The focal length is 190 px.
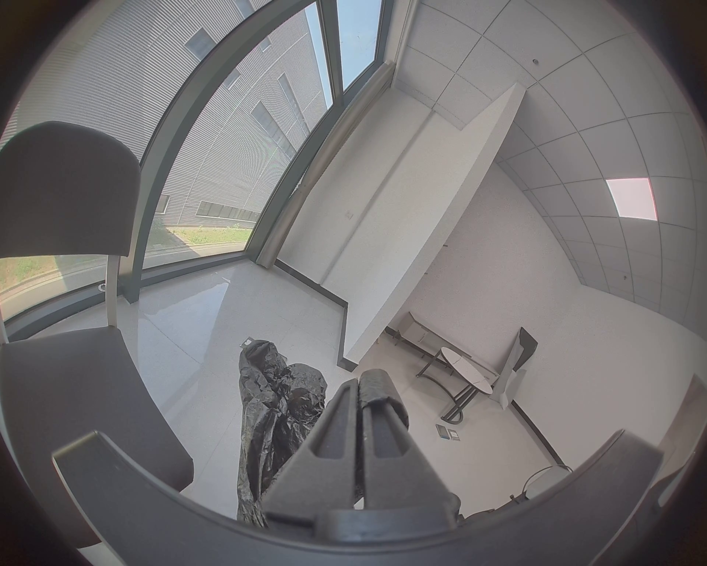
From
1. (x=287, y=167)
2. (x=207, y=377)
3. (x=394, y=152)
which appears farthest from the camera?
(x=394, y=152)

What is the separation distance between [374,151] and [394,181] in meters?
0.465

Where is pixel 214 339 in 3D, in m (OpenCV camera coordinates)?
(-0.767, 0.306, 0.886)

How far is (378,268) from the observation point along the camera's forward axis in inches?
80.18

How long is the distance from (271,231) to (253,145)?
0.992m

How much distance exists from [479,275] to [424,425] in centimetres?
211.4

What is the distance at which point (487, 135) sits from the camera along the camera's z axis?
101.0 centimetres

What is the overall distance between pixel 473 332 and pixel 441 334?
556 millimetres

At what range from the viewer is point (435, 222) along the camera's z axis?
1.195 metres

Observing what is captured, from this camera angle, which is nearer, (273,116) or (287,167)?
(273,116)

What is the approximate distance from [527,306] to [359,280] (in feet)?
9.552

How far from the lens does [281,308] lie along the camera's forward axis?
1.624 m

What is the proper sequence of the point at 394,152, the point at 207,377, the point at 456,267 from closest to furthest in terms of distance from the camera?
the point at 207,377
the point at 394,152
the point at 456,267

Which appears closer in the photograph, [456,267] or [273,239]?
[273,239]

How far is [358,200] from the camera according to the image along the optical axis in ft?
7.356

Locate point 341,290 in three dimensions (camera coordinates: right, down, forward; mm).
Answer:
(-166, 85, 2522)

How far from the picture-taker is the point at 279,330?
1336 millimetres

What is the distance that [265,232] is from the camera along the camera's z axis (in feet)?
6.541

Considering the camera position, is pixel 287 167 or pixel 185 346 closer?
pixel 185 346

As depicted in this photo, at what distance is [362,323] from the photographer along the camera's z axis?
4.815ft

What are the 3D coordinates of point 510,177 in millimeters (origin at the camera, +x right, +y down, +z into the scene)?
(2378, -1613, 2127)

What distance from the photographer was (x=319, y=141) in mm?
1766

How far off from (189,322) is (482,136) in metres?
2.415
